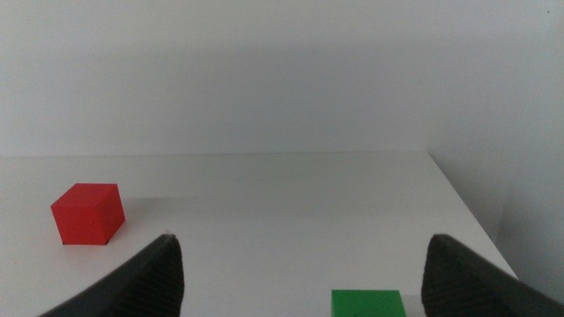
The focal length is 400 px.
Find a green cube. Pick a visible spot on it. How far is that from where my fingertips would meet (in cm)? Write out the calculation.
Where the fingertips would meet: at (304, 263), depth ≈ 11.9 cm
Green cube: at (355, 303), depth ≈ 28.6 cm
Ahead = object depth − fingertip depth = 28.6 − 11.9 = 16.7 cm
Right of the fingertips ≈ 4.6 cm
Down from the fingertips ≈ 7.3 cm
Total distance = √(ahead² + right² + down²) = √(16.7² + 4.6² + 7.3²) = 18.8 cm
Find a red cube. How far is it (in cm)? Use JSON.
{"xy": [86, 210], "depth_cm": 42.9}
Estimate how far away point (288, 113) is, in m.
0.626
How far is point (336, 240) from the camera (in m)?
0.438
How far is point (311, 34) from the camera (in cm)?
57.7
